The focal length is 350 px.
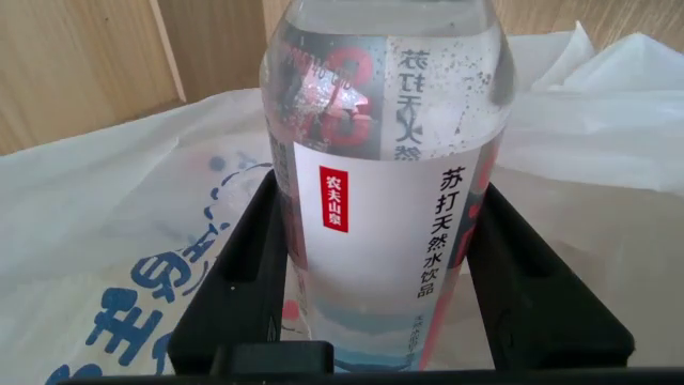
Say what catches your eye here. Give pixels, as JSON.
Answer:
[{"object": "bottle", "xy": [384, 160]}, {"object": "bag", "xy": [107, 266]}]

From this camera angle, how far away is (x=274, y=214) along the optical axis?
97 millimetres

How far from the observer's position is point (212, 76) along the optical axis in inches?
15.89

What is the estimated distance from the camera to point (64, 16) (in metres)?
0.296

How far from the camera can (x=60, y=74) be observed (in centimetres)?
31.0

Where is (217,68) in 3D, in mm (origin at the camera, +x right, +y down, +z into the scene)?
(-140, -143, 406)

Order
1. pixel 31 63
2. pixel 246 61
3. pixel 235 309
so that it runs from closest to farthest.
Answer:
1. pixel 235 309
2. pixel 31 63
3. pixel 246 61

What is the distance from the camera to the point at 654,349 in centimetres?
19.5

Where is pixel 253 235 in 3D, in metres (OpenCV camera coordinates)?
(-0.022, 0.011, 0.090)

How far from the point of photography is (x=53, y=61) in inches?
11.93

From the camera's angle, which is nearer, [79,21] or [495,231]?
[495,231]

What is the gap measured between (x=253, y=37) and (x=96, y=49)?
6.62 inches

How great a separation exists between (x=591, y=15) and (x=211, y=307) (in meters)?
0.287

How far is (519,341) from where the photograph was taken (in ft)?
0.243

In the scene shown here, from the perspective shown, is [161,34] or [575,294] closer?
[575,294]

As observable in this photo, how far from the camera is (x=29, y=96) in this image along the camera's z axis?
301 mm

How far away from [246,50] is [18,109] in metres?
0.229

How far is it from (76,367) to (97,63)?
27.1 centimetres
